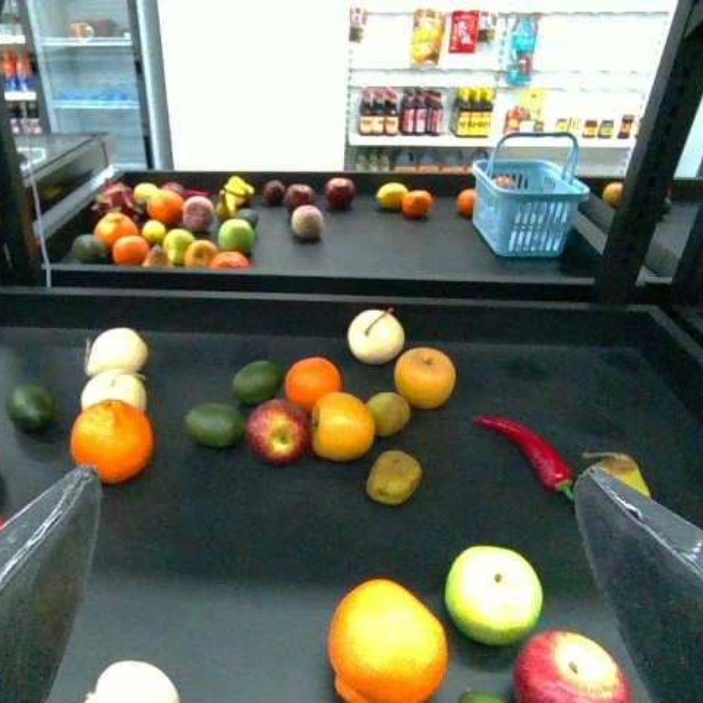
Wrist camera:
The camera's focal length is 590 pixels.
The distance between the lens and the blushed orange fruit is 0.458 m.
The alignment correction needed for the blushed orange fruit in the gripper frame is 0.070 m right and 0.354 m down.
